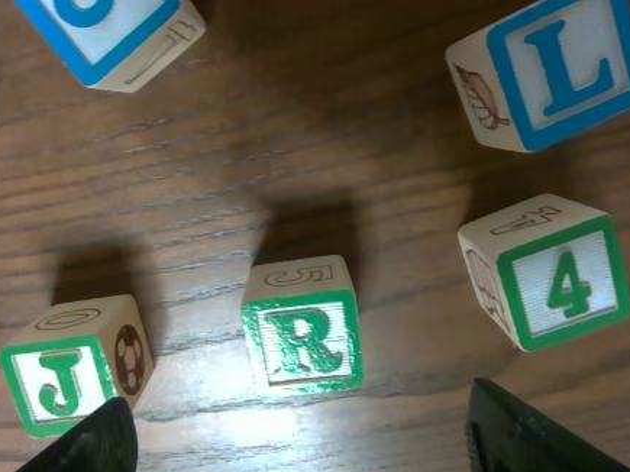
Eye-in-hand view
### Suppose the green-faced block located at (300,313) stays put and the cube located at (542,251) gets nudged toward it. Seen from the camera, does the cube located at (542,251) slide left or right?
left

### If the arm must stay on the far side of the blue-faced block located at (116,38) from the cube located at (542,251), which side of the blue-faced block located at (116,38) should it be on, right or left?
left

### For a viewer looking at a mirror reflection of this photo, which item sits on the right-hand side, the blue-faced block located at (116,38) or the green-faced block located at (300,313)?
the blue-faced block

